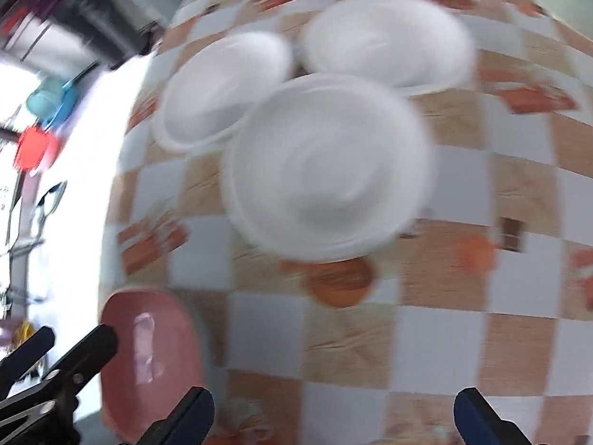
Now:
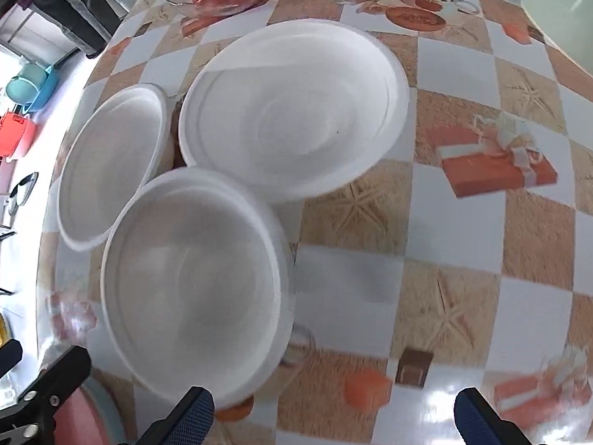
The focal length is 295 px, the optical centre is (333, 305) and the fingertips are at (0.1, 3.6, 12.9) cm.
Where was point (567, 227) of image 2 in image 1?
out of view
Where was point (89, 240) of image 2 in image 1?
[202, 140]
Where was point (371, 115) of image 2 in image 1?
[442, 58]
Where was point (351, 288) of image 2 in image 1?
[450, 172]
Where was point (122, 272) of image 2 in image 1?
[251, 153]
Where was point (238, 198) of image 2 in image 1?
[372, 91]
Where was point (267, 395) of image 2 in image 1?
[384, 271]
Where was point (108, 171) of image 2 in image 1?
[215, 95]
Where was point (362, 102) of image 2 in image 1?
[436, 48]
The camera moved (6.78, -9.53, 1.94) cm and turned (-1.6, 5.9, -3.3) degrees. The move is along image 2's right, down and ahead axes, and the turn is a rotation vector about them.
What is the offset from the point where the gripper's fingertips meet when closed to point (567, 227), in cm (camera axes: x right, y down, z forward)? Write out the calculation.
Match in image 1: out of view, so can't triangulate
Depth by eye ≈ 17.0 cm
Right of the camera ≈ 18.2 cm
Down from the camera ≈ -6.1 cm
Offset = (right, down, depth) - fingertips = (18.2, -6.1, 17.0) - (0.1, 3.6, 12.9) = (18.1, -9.7, 4.1) cm
Is that point where the fingertips would close? no
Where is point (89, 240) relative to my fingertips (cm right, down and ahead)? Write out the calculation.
Match in image 1: (202, 140)
Lens distortion: too large to triangulate
Depth by eye ≈ 16.2 cm
Right of the camera ≈ -18.6 cm
Down from the camera ≈ -4.9 cm
Offset = (right, down, depth) - fingertips = (-18.6, -4.9, 16.2) - (0.1, 3.6, 12.9) = (-18.7, -8.5, 3.3) cm
Is that point where the fingertips would close? no
